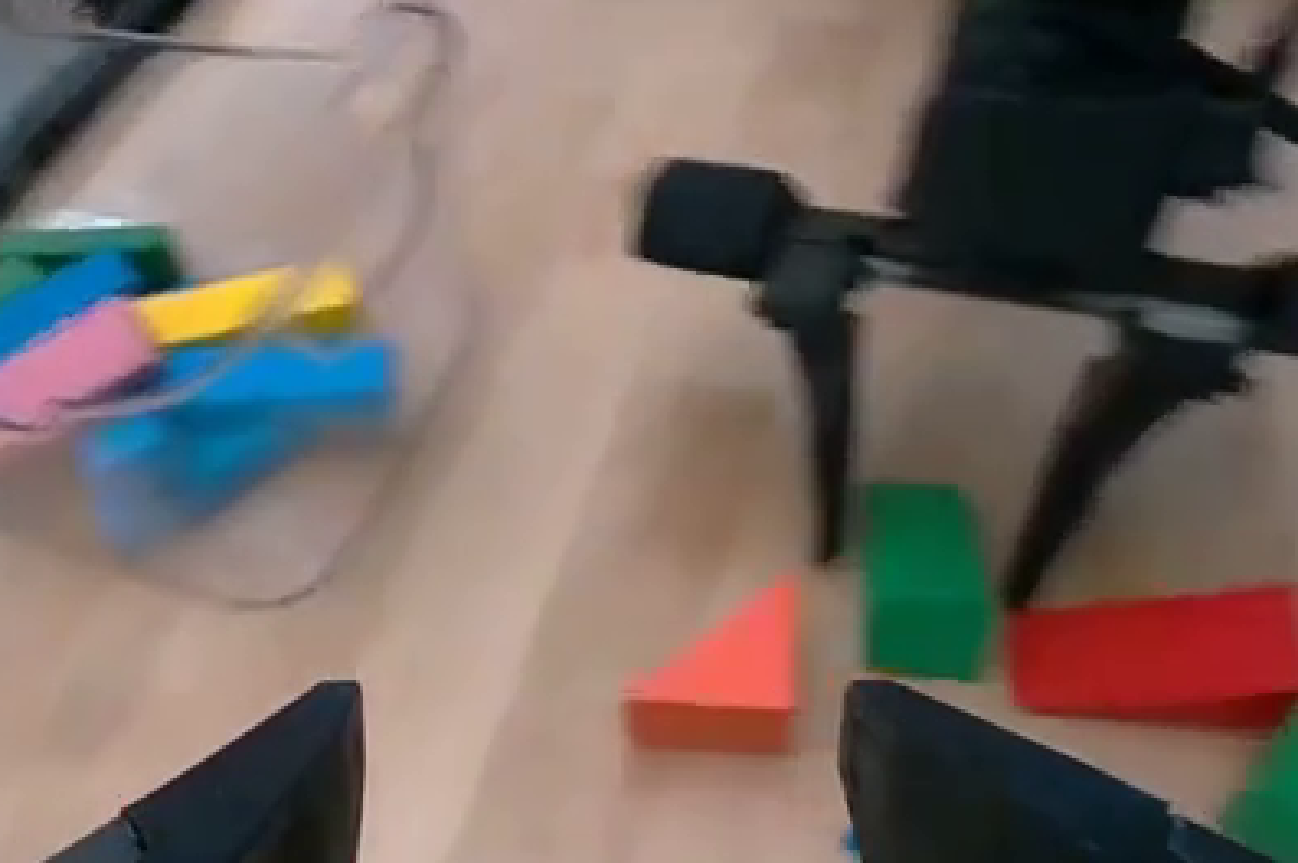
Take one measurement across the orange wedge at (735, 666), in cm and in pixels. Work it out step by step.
Actual size ≈ 3.4 cm
Opposite edges: (658, 666), (796, 666)
Size in the image = 796 − 658 = 138 px
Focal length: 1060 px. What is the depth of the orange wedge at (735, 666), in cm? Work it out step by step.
Distance = focal length × actual size ÷ size in the image = 1060 × 3.4 ÷ 138 = 26.1 cm
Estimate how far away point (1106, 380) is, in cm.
25.8
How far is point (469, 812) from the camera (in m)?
0.28
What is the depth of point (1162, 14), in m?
0.23
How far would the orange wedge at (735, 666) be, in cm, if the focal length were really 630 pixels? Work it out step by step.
Distance = focal length × actual size ÷ size in the image = 630 × 3.4 ÷ 138 = 15.5 cm
